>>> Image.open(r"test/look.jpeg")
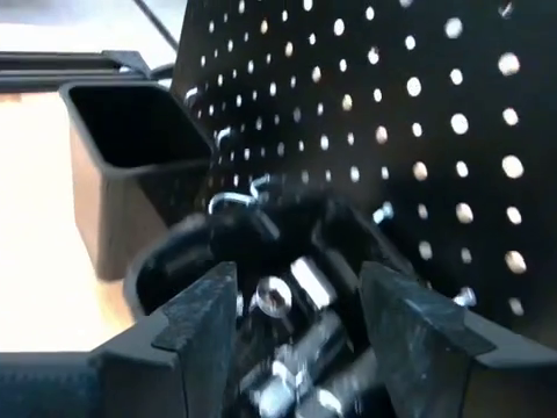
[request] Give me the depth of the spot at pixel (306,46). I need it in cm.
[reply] 20 cm.
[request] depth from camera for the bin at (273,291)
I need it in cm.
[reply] 18 cm.
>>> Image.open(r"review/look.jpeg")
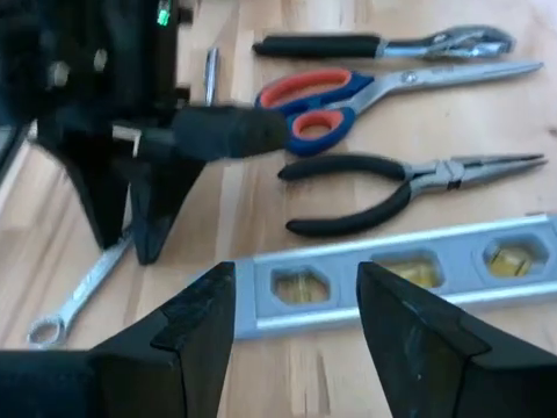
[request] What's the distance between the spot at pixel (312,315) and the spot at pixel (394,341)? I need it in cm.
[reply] 10 cm.
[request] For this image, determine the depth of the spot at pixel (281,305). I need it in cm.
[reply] 19 cm.
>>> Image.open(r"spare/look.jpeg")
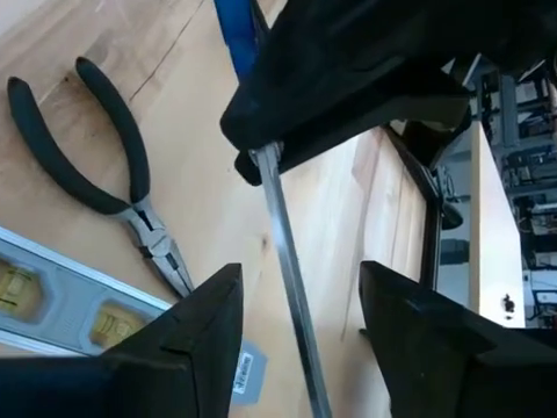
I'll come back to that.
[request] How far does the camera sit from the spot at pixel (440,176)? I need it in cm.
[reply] 62 cm.
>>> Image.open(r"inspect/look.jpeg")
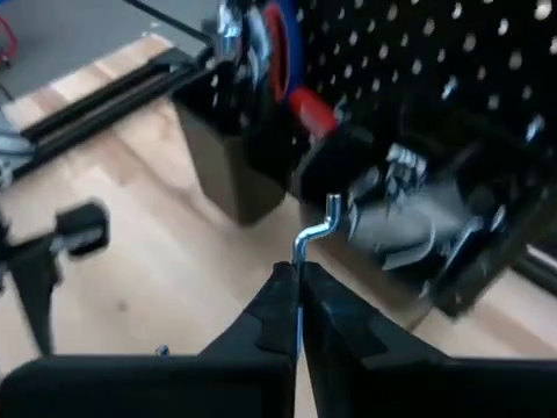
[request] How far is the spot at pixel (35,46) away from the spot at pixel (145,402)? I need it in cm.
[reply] 276 cm.
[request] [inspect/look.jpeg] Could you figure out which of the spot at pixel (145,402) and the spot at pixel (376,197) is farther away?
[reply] The spot at pixel (376,197).
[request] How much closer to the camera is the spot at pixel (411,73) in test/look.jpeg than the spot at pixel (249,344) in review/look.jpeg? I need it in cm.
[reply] 3 cm.
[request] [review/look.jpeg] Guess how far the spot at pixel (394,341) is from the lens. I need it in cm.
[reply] 8 cm.
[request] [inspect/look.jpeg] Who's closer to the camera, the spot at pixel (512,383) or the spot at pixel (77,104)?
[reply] The spot at pixel (512,383).
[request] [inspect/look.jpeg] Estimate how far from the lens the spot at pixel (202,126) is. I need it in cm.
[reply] 30 cm.
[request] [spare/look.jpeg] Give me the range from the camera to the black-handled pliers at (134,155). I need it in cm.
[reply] 20 cm.
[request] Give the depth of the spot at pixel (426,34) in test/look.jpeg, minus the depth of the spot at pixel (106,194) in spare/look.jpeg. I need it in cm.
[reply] -3 cm.
